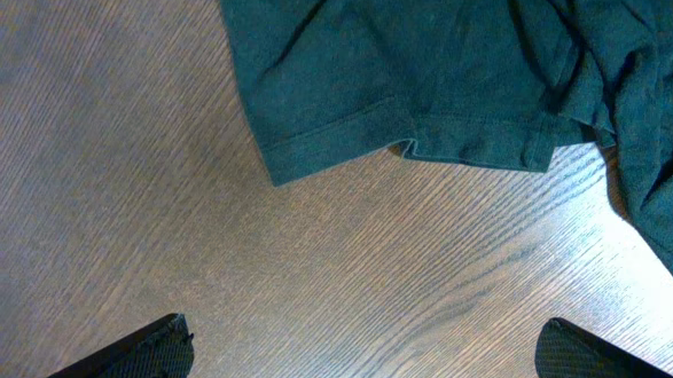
Q: The dark teal garment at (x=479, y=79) sideways from the fingers: how far? Tell me briefly.
A: 0.06 m to the right, roughly.
Q: In the gripper's own frame, where vertically is the dark teal garment compared with the gripper's line of pointing? Tell me briefly.
A: A correction of 0.05 m up.
